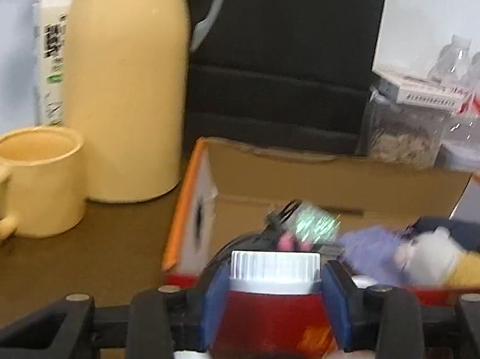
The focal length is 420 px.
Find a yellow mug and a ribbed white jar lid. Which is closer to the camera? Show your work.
Yellow mug: pixel (30, 183), depth ≈ 32.1 cm
Ribbed white jar lid: pixel (275, 266), depth ≈ 13.6 cm
Comparison: 13.6 < 32.1
Answer: ribbed white jar lid
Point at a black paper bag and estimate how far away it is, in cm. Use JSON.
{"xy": [285, 44], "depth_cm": 52.2}
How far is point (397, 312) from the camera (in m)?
0.089
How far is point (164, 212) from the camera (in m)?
0.426
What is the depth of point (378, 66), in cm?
62.1
